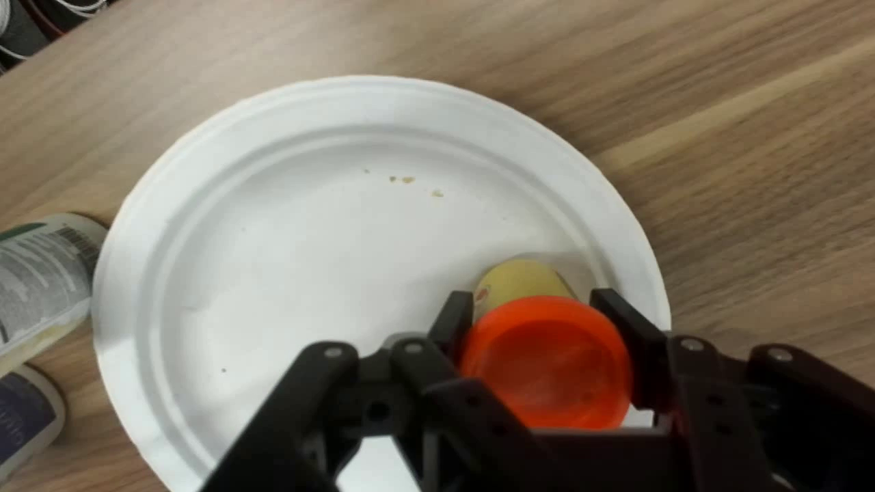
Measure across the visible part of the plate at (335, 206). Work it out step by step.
Real size ≈ 19.4 cm
Edge pixels: (95, 337), (595, 167)
Apparent size = √((595 - 95)² + (337 - 167)²) = 528 px
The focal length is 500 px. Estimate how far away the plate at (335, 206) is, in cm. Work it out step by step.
Distance = focal length · real size / apparent size = 500 · 19.4 / 528 = 18.4 cm
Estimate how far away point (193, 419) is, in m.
0.214
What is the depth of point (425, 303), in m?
0.204
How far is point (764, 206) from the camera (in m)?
0.187
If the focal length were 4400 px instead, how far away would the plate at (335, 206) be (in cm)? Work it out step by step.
Distance = focal length · real size / apparent size = 4400 · 19.4 / 528 = 161.7 cm
